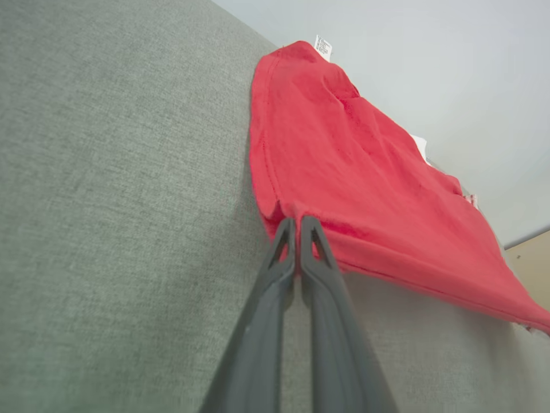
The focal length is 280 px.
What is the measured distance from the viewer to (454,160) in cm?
79.0

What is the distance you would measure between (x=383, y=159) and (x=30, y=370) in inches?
12.13

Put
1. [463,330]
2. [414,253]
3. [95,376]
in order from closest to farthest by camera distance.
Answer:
[95,376] → [414,253] → [463,330]

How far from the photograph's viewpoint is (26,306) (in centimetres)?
10.6

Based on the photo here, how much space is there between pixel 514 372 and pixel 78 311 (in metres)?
0.45

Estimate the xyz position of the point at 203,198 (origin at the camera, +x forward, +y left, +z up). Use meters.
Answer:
(0.168, 0.042, 0.005)

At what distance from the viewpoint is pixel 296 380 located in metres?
0.15

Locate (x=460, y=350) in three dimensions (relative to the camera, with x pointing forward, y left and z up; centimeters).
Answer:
(25.3, -18.5, -14.4)

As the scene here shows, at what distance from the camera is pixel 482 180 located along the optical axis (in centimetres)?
85.6

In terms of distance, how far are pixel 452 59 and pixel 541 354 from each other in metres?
0.59

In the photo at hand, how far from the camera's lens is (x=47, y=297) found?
0.363 ft

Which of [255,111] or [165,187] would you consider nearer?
[165,187]

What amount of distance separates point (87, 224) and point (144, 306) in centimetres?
4.5

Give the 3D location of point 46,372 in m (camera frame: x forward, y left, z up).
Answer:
(0.101, 0.086, -0.062)

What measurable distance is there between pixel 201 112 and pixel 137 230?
100mm

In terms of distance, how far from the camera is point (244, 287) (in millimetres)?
157

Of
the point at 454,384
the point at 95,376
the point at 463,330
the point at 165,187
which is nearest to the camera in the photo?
the point at 95,376

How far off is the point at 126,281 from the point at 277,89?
0.21 m

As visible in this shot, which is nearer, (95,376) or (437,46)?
(95,376)

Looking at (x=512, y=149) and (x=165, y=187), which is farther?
(x=512, y=149)

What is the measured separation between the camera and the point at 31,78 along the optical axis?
145 mm

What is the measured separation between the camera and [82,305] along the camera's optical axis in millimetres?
116

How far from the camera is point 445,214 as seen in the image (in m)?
0.28
